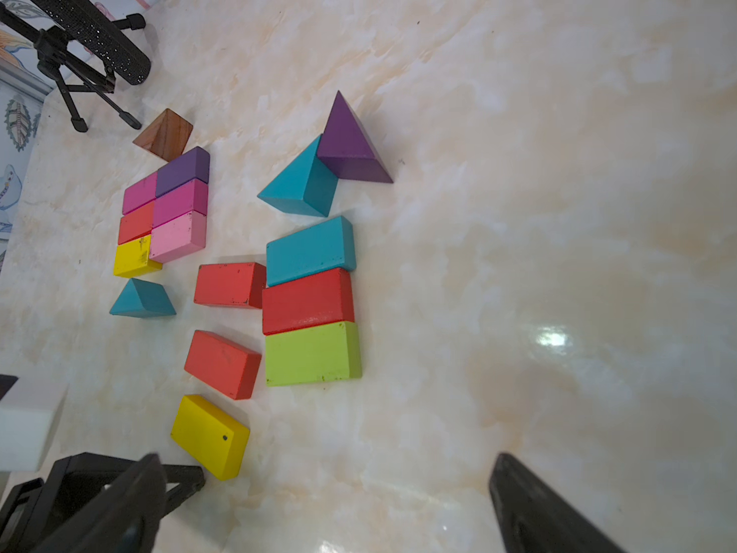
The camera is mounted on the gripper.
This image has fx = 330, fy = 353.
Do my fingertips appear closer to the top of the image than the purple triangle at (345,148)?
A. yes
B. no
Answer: B
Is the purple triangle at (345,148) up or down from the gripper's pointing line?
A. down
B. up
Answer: B
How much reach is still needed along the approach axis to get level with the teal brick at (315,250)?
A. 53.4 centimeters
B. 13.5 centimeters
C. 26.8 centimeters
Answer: B
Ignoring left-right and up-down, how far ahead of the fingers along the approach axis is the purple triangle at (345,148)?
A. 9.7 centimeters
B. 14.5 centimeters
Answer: B
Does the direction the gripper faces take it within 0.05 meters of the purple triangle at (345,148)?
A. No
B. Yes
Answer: A
